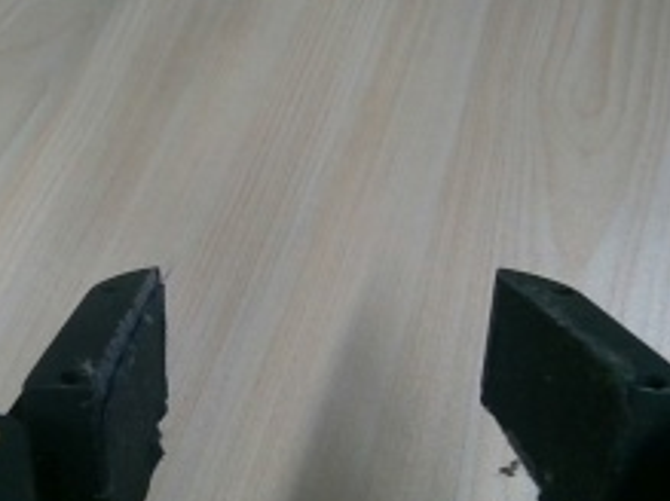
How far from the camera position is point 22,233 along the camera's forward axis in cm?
17.4

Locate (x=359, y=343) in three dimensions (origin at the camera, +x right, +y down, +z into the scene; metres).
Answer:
(0.006, 0.023, 0.164)

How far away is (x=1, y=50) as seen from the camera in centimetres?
20.8

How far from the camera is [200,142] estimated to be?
0.193 metres

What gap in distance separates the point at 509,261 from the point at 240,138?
0.083 m

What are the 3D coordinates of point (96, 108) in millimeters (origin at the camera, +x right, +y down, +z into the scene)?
(-73, -43, 198)

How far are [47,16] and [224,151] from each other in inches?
3.37

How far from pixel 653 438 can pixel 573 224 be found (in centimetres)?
11.7

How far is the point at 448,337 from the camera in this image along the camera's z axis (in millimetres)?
166

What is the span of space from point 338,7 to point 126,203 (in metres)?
0.099

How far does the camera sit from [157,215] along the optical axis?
17.9 cm

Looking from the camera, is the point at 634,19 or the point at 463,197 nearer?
the point at 463,197

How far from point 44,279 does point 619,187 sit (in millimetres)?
158

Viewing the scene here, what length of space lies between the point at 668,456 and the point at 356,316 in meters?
0.097

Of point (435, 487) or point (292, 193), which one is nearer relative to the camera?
point (435, 487)

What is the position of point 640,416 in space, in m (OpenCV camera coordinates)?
(0.032, 0.018, 0.074)

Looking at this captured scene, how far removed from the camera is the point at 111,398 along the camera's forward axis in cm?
7.3

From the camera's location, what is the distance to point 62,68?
0.205 metres

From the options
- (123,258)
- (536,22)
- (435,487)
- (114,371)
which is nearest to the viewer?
(114,371)

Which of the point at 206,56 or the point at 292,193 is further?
the point at 206,56

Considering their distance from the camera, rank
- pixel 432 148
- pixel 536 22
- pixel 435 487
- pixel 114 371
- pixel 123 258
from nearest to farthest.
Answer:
pixel 114 371 < pixel 435 487 < pixel 123 258 < pixel 432 148 < pixel 536 22

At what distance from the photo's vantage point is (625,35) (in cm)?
22.3

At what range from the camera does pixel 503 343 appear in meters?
0.102
